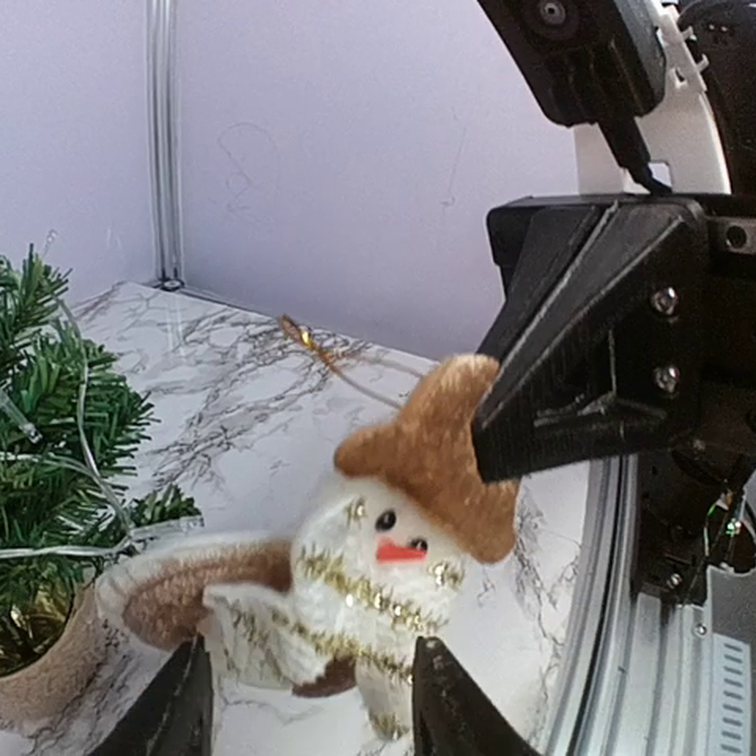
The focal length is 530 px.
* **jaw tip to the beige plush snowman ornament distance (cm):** 1.1
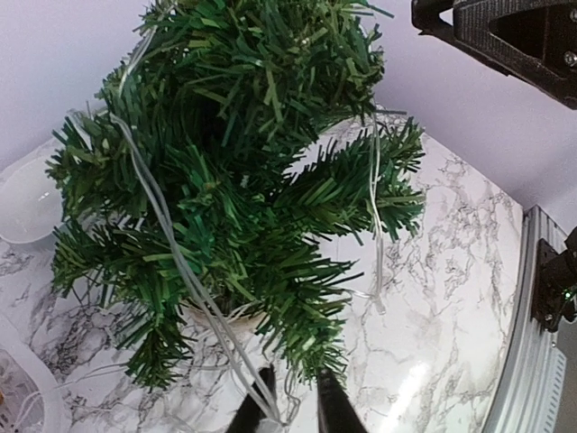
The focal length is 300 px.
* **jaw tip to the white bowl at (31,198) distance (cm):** 34.9
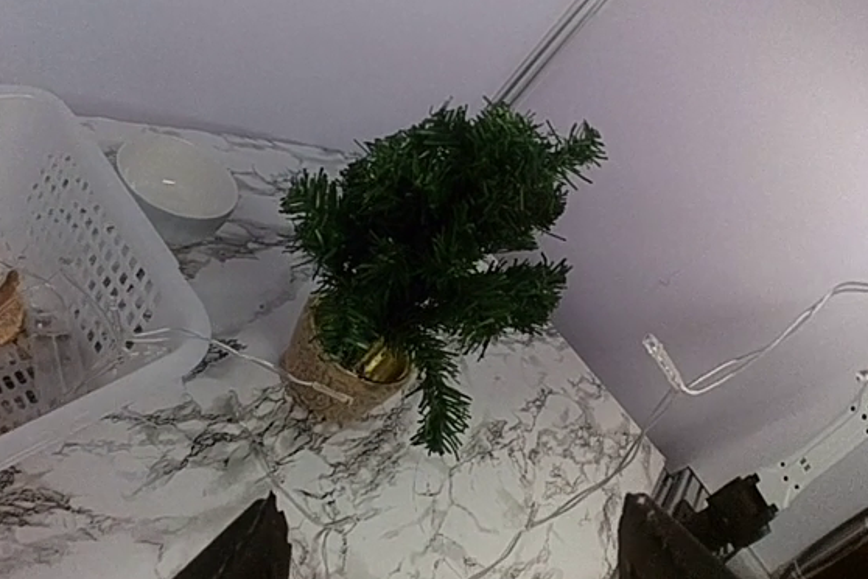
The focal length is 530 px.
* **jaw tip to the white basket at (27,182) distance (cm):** 39.8
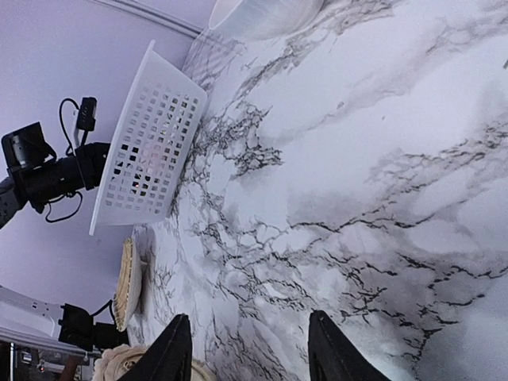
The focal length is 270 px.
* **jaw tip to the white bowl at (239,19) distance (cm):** 18.6
